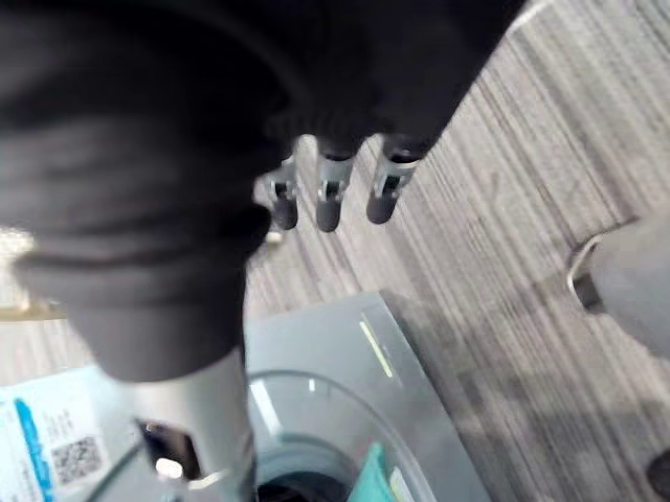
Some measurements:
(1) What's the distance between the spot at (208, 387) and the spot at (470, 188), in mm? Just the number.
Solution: 568
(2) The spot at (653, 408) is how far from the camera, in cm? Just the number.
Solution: 43.6
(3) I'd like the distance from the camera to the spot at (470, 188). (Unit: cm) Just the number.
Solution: 54.1
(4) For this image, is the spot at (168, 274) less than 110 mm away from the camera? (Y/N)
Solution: Y
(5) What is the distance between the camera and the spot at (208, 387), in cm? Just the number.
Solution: 6.6
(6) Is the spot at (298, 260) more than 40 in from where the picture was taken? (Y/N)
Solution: N
